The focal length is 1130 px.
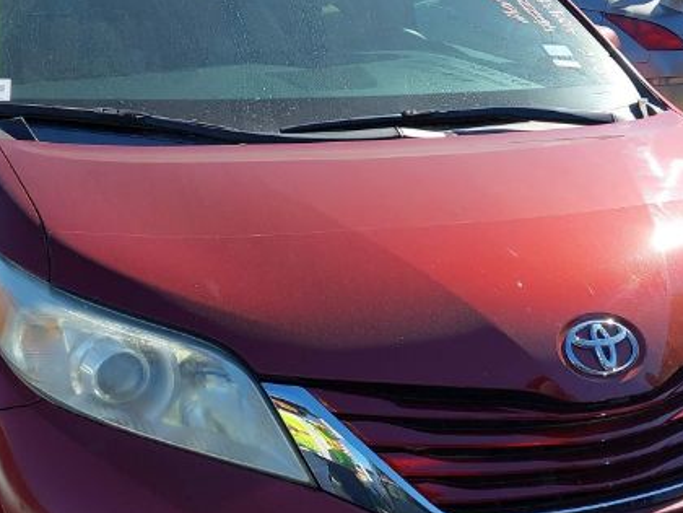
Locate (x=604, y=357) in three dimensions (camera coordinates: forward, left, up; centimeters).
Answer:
(190, -44, -17)

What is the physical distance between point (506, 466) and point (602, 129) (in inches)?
47.3

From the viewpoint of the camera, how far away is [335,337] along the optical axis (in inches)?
72.5

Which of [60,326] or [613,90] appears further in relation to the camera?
[613,90]

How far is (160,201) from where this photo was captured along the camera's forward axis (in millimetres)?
2144

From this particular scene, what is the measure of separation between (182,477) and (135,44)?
1364mm

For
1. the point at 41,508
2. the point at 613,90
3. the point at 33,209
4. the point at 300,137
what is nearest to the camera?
the point at 41,508

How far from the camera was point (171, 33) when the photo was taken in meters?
2.84

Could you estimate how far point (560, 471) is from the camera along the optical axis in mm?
1832

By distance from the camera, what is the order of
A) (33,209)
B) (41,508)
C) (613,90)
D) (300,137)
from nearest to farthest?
(41,508)
(33,209)
(300,137)
(613,90)

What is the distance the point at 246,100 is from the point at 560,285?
995 mm

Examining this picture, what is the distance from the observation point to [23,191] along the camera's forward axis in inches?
83.5

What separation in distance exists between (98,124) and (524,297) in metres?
1.05

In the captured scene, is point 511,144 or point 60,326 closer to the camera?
point 60,326

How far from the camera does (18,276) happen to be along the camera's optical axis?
1952 millimetres

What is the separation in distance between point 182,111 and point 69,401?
3.10 ft

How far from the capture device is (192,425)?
70.7 inches

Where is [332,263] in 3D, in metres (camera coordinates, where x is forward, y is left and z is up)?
(1.99, 0.02, -0.01)

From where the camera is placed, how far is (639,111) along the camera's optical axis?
2.95 meters

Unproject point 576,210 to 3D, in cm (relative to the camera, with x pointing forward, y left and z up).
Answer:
(224, -46, 9)

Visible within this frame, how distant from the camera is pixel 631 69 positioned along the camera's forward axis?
3.19m

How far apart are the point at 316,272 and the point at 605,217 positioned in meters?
0.63

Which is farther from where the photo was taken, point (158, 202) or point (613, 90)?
point (613, 90)
